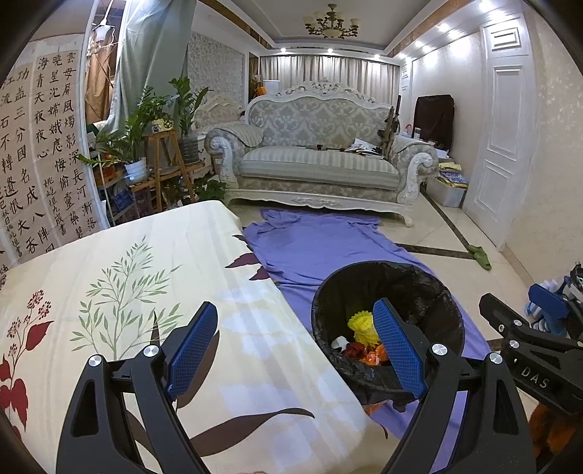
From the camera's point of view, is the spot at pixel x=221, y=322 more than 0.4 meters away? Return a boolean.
False
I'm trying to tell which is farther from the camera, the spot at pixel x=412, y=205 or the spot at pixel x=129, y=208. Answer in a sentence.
Depth comparison of the spot at pixel x=412, y=205 and the spot at pixel x=129, y=208: the farther is the spot at pixel x=412, y=205.
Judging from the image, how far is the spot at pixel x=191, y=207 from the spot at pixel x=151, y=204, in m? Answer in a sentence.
Between the spot at pixel x=191, y=207 and the spot at pixel x=151, y=204, the distance is 1.23 meters.
